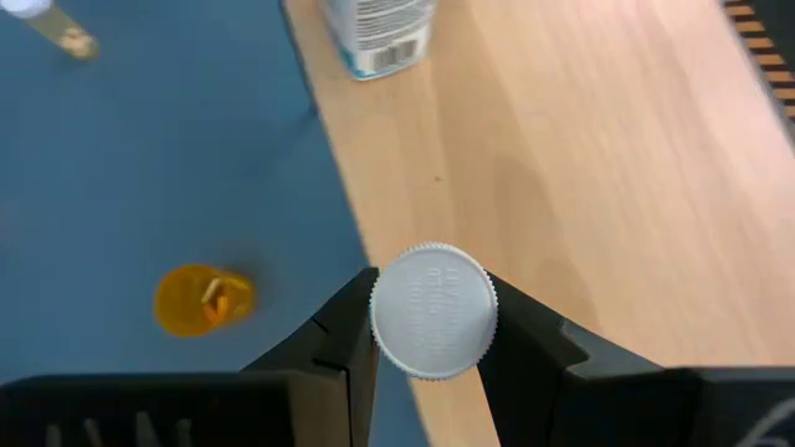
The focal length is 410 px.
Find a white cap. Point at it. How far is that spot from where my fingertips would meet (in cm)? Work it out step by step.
Where the fingertips would meet: at (435, 290), depth ≈ 10.9 cm
White cap: at (435, 296), depth ≈ 7.7 cm
Ahead = object depth - fingertip depth = 7.7 - 10.9 = -3.2 cm
Right of the fingertips ≈ -0.3 cm
Down from the fingertips ≈ -0.4 cm
Distance = √(ahead² + right² + down²) = √((-3.2)² + (-0.3)² + (-0.4)²) = 3.2 cm
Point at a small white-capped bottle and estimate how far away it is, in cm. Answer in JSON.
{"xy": [70, 30], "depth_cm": 30.6}
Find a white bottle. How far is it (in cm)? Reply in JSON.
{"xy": [379, 29], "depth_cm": 14.2}
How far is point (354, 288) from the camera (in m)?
0.09
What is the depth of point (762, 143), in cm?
17.6
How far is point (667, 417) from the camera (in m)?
0.04
